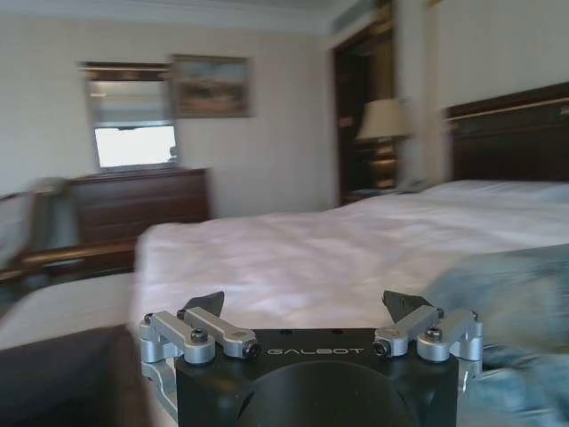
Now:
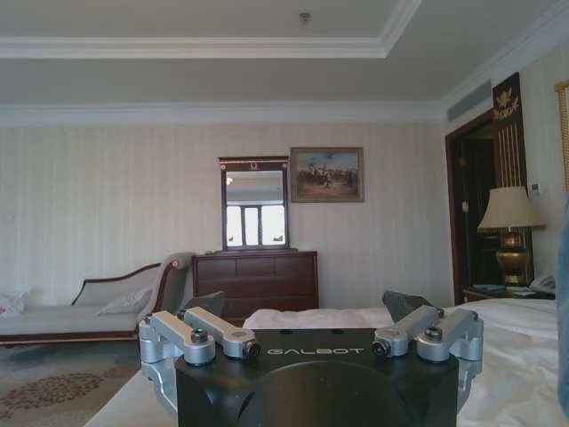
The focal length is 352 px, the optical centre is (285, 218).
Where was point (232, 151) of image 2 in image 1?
[100, 56]
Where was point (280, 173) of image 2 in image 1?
[159, 84]
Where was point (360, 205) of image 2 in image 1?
[247, 121]
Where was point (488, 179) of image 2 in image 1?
[365, 95]
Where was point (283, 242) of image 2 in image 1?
[166, 160]
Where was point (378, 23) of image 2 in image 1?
out of view
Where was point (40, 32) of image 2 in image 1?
out of view
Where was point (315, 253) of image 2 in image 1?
[202, 171]
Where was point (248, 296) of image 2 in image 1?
[136, 219]
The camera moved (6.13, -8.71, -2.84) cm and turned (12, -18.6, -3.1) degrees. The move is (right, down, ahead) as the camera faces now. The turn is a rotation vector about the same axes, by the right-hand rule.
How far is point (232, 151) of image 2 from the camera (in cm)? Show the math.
Match in image 1: (100, 56)
Lens distortion: small
With the camera's turn undone = (100, 56) rotated by (-12, 18.6, 3.1) degrees = (241, 145)
Parallax in x = 241 - 232 = 9 px, too small to triangulate
Depth ~ 378.1 cm
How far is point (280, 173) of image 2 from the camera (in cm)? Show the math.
Match in image 1: (159, 84)
Lens distortion: small
With the camera's turn undone = (159, 84) rotated by (-12, 18.6, 3.1) degrees = (287, 166)
Parallax in x = 287 - 280 = 7 px, too small to triangulate
Depth ~ 376.0 cm
